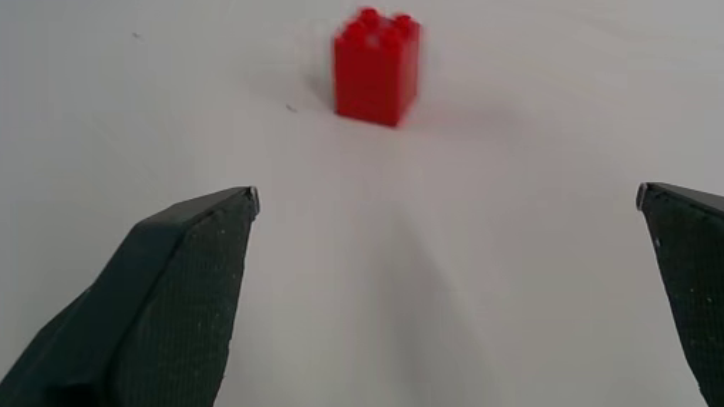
I'd like the distance from the camera to the red cube seen at (376, 50). Use cm. 22.8
Before I do anything, I need to know how wide the red cube seen at (376, 50) is. Use cm. 3.7
